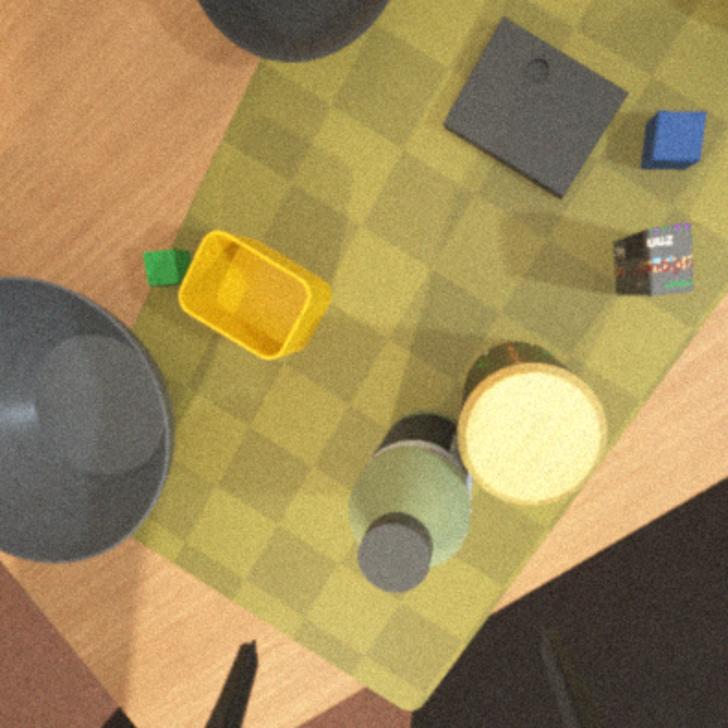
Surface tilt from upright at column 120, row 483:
37°
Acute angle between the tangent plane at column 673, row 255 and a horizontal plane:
0°
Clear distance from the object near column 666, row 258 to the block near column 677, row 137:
0.04 m
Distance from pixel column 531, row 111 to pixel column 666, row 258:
0.12 m
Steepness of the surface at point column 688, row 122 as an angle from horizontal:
2°
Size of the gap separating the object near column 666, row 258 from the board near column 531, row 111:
0.04 m
